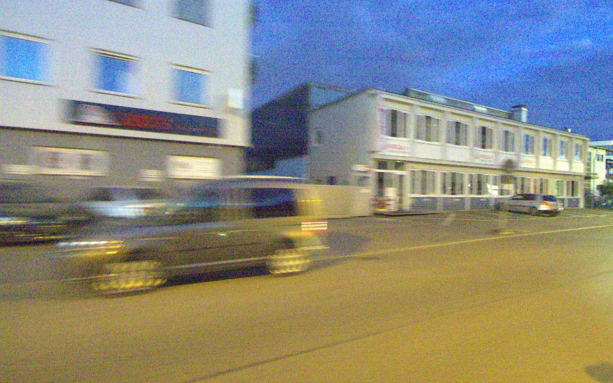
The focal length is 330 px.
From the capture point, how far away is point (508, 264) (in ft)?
24.3

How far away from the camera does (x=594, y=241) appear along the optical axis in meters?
11.0

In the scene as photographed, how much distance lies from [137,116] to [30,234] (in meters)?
6.35

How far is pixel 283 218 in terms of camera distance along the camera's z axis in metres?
6.35

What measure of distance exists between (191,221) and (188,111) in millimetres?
9501

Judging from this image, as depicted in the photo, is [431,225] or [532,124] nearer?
[431,225]

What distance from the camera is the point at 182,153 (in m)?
14.0

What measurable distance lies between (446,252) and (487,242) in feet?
8.34

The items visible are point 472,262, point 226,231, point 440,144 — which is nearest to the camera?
point 226,231

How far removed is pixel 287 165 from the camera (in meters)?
27.4

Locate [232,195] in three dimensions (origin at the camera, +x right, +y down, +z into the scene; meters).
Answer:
(-1.31, 0.06, 5.92)

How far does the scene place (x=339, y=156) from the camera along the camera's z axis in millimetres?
21413

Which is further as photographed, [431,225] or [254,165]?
[254,165]

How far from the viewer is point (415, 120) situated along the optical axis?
66.5ft

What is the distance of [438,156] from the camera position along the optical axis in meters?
21.6

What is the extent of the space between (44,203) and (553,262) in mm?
12149

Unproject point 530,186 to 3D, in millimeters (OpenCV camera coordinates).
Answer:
(19093, -422, 28237)

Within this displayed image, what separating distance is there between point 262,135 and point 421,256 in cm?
2562

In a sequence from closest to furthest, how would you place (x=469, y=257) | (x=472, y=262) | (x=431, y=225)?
(x=472, y=262) < (x=469, y=257) < (x=431, y=225)

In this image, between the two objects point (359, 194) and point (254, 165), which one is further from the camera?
point (254, 165)

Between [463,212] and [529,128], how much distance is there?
11642mm

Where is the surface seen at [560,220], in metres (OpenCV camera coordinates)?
(14.42, 1.58, 18.77)

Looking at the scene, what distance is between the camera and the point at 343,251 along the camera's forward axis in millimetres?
9088
